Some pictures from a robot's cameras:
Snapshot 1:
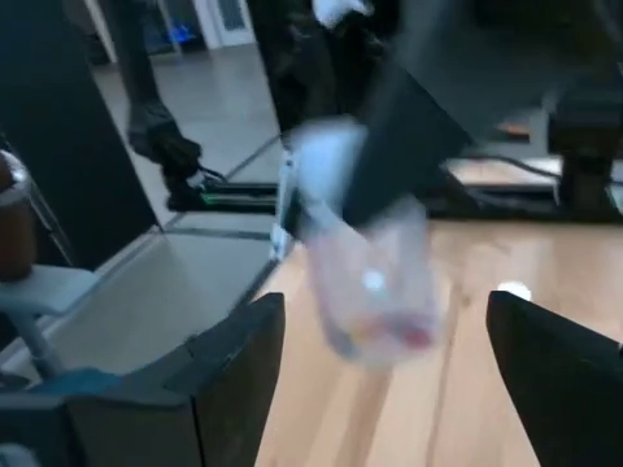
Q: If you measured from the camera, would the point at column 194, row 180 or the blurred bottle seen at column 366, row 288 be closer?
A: For the point at column 194, row 180 versus the blurred bottle seen at column 366, row 288, closer to the camera is the blurred bottle seen at column 366, row 288.
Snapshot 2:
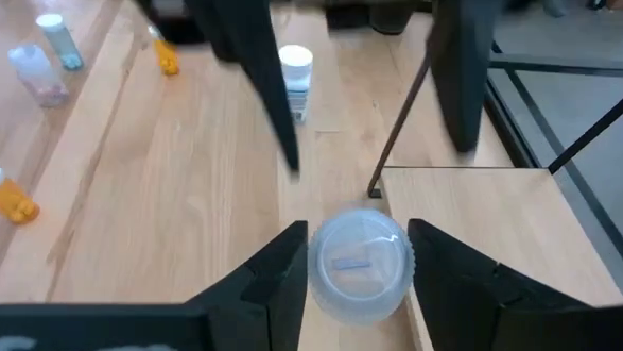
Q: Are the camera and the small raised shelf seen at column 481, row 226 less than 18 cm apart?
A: No.
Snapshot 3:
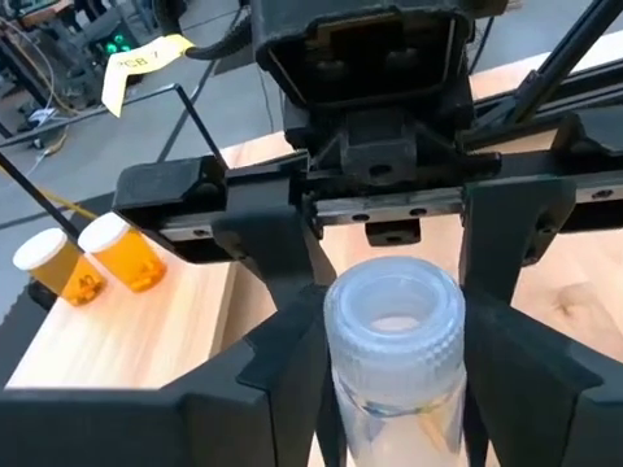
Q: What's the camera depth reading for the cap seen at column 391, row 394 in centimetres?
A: In this image, the depth of the cap seen at column 391, row 394 is roughly 9.1 cm.
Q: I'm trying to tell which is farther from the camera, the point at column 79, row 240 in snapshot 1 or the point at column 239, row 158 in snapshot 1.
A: For the point at column 79, row 240 in snapshot 1 versus the point at column 239, row 158 in snapshot 1, the deeper object is the point at column 239, row 158 in snapshot 1.
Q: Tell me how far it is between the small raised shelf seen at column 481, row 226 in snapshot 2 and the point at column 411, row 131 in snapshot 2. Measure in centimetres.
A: The straight-line distance between the small raised shelf seen at column 481, row 226 in snapshot 2 and the point at column 411, row 131 in snapshot 2 is 16.7 cm.
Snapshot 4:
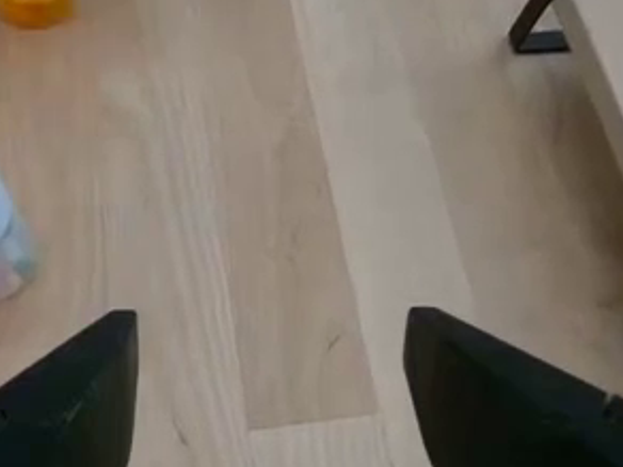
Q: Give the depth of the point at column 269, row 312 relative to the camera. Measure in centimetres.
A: The z-distance from the camera to the point at column 269, row 312 is 26.2 cm.
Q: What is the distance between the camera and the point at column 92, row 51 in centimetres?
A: The distance from the camera to the point at column 92, row 51 is 29.5 cm.
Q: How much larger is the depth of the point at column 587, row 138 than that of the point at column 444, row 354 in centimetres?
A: The depth of the point at column 587, row 138 exceeds that of the point at column 444, row 354 by 22.5 cm.
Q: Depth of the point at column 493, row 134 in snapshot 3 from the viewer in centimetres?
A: Looking through the camera, the point at column 493, row 134 in snapshot 3 is about 44.0 cm away.
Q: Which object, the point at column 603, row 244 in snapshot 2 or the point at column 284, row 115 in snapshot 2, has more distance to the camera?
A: Looking at the point at column 603, row 244 in snapshot 2 and the point at column 284, row 115 in snapshot 2, the one further back is the point at column 603, row 244 in snapshot 2.
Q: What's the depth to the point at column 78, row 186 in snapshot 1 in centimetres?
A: The distance from the camera to the point at column 78, row 186 in snapshot 1 is 205.9 cm.
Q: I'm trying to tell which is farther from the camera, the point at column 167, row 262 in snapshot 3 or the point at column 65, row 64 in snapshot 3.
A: Of the point at column 167, row 262 in snapshot 3 and the point at column 65, row 64 in snapshot 3, the more distant from the viewpoint is the point at column 65, row 64 in snapshot 3.
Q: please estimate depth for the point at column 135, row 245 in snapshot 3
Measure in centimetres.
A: In camera coordinates, the point at column 135, row 245 in snapshot 3 has a depth of 38.4 cm.
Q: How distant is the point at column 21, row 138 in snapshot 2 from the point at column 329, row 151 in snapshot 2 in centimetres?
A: The Euclidean distance from the point at column 329, row 151 in snapshot 2 to the point at column 21, row 138 in snapshot 2 measures 33.1 cm.
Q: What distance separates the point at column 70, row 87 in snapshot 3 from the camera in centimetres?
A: Seen from the camera, the point at column 70, row 87 in snapshot 3 lies at a depth of 405.5 cm.
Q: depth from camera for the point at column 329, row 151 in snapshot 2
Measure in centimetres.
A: Relative to the camera, the point at column 329, row 151 in snapshot 2 sits at a depth of 40.7 cm.
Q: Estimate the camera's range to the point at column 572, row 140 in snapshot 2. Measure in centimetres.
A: The range from the camera to the point at column 572, row 140 in snapshot 2 is 174.6 cm.
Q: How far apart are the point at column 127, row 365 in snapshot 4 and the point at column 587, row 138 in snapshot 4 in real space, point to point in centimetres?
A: The real-world distance between the point at column 127, row 365 in snapshot 4 and the point at column 587, row 138 in snapshot 4 is approximately 27.7 cm.
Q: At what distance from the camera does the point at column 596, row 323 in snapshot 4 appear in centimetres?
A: The estimated depth of the point at column 596, row 323 in snapshot 4 from the camera is 28.4 cm.
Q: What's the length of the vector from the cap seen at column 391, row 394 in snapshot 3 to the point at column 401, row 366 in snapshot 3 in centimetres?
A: The distance separating the cap seen at column 391, row 394 in snapshot 3 and the point at column 401, row 366 in snapshot 3 is roughly 0.9 cm.
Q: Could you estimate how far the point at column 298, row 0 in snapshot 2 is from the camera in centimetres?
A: The estimated depth of the point at column 298, row 0 in snapshot 2 from the camera is 14.6 cm.
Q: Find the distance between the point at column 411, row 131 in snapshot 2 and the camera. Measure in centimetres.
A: The camera depth at the point at column 411, row 131 in snapshot 2 is 44.2 cm.
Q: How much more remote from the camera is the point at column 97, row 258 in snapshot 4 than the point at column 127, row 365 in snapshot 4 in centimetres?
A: Subtracting the depth of the point at column 127, row 365 in snapshot 4 from that of the point at column 97, row 258 in snapshot 4 gives 16.8 cm.
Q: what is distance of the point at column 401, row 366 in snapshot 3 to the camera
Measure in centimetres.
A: The depth of the point at column 401, row 366 in snapshot 3 is 8.7 cm.
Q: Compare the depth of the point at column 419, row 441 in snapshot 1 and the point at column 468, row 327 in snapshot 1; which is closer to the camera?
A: Measured from the camera, the closer of the point at column 419, row 441 in snapshot 1 and the point at column 468, row 327 in snapshot 1 is the point at column 419, row 441 in snapshot 1.
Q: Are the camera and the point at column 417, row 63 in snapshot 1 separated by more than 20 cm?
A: No.
